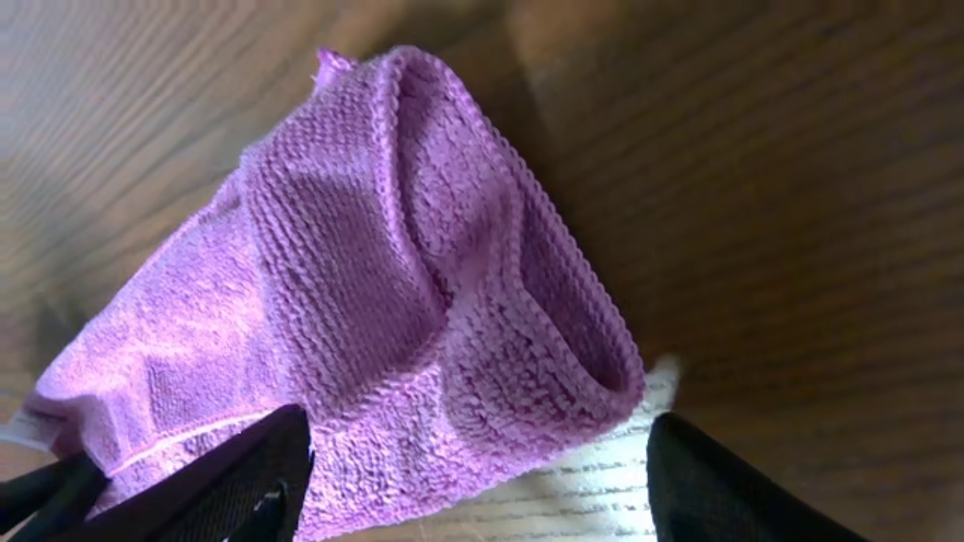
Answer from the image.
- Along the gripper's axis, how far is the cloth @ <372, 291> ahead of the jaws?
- ~2.8 cm
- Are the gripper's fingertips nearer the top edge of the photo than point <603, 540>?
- yes
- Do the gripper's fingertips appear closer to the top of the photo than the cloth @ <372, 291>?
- no
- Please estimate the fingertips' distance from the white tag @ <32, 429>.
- ~26.4 cm
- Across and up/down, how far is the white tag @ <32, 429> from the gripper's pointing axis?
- left: 21.9 cm; down: 9.9 cm
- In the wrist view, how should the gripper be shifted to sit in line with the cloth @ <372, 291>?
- left: 2.4 cm; up: 2.0 cm
